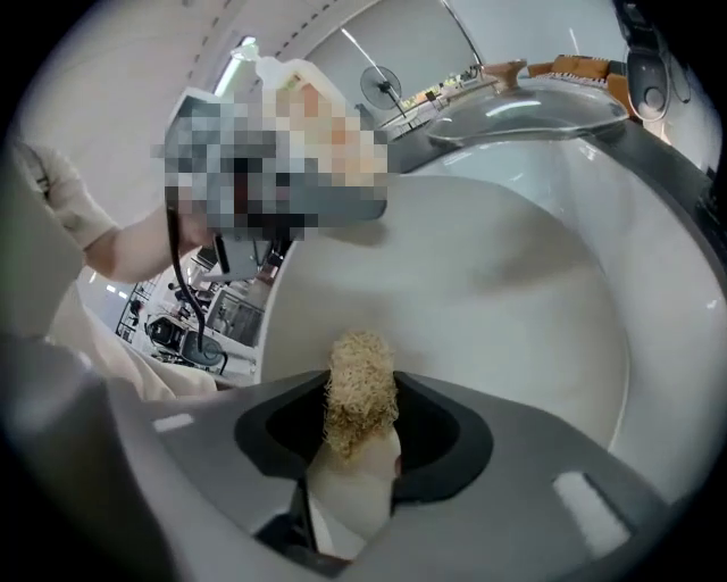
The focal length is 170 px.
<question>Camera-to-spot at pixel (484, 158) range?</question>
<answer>about 16.5 centimetres</answer>
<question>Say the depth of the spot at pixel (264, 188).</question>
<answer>about 10.3 centimetres</answer>
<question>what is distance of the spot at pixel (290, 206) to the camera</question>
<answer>about 11.3 centimetres</answer>
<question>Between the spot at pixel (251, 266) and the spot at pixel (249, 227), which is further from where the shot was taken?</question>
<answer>the spot at pixel (251, 266)</answer>
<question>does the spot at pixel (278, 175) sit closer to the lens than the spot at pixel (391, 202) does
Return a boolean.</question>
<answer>true</answer>
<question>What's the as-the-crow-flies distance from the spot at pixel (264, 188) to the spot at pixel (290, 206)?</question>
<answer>about 2.4 centimetres</answer>
